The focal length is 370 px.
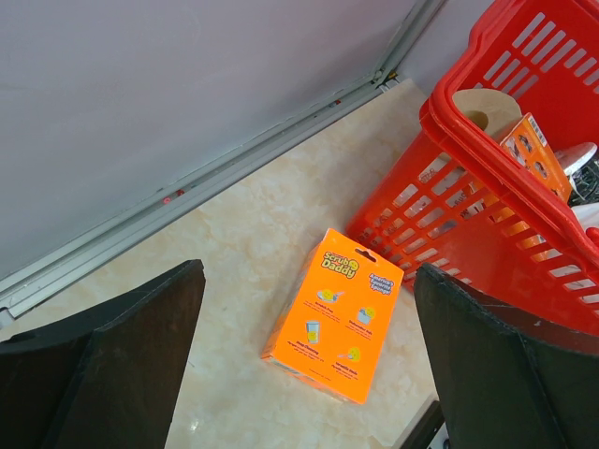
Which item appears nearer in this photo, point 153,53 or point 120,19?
point 120,19

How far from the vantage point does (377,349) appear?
36.7cm

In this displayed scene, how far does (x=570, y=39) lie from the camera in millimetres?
413

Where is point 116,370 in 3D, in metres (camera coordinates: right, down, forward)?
(-0.045, 0.035, 0.086)

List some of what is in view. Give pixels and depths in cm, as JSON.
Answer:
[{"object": "orange sponge box", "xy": [336, 312], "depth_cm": 36.8}]

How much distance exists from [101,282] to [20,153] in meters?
0.134

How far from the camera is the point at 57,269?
35.6cm

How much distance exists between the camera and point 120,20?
0.237 meters

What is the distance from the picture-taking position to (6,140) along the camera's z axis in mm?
249

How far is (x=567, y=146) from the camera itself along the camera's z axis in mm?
472

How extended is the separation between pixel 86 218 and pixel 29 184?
0.093 m

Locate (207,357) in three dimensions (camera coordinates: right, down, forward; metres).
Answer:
(-0.094, 0.128, 0.351)

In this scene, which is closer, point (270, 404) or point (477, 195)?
point (477, 195)

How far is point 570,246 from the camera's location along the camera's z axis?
0.793 feet

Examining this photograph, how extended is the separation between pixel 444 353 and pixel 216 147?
41.7 centimetres

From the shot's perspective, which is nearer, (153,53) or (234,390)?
(153,53)

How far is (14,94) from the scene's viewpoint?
0.226 m

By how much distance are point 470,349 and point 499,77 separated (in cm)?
49.2
